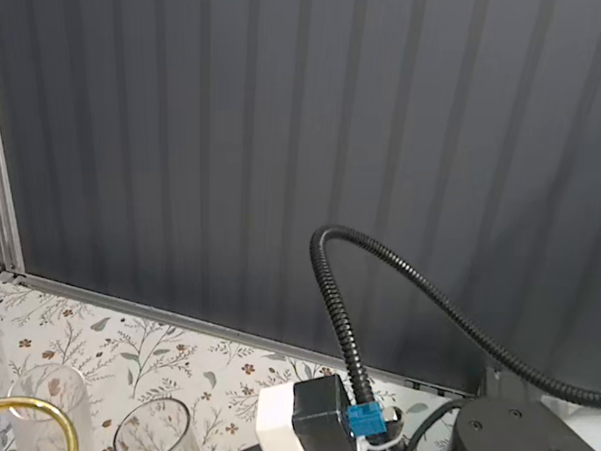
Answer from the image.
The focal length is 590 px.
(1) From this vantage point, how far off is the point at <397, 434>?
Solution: approximately 12.8 inches
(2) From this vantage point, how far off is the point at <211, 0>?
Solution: approximately 25.9 inches
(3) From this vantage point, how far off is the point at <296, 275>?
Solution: approximately 31.2 inches
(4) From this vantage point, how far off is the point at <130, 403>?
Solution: approximately 26.0 inches
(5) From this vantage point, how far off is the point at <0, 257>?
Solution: approximately 34.9 inches
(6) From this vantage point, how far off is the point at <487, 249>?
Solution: approximately 28.2 inches
